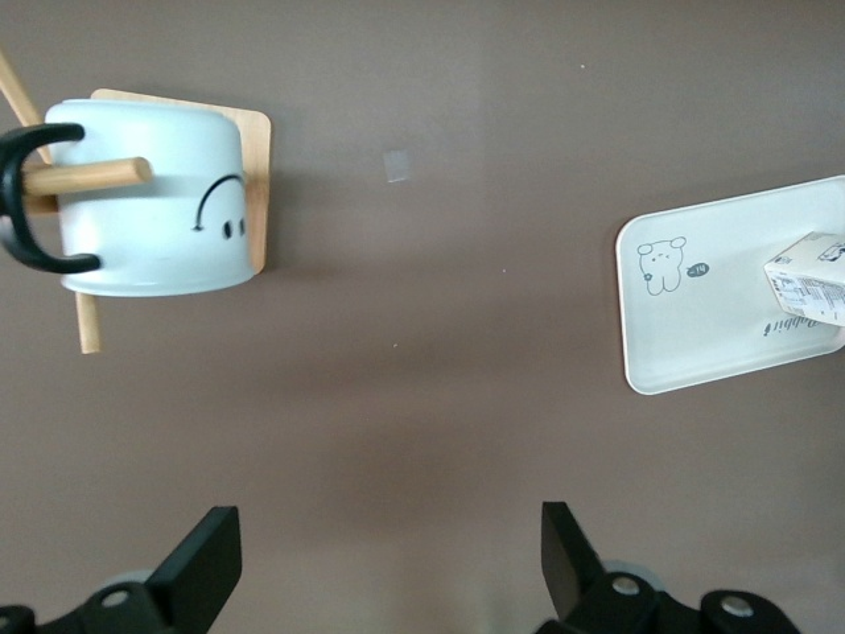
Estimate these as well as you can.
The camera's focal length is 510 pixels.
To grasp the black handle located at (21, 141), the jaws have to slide left.
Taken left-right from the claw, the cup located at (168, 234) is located 0.112 m left.
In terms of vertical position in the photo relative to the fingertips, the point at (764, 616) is further down.
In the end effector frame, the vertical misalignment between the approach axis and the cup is 0.097 m up.
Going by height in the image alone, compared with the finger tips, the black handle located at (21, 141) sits higher.
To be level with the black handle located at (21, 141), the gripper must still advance 0.053 m.
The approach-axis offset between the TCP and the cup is 0.085 m.
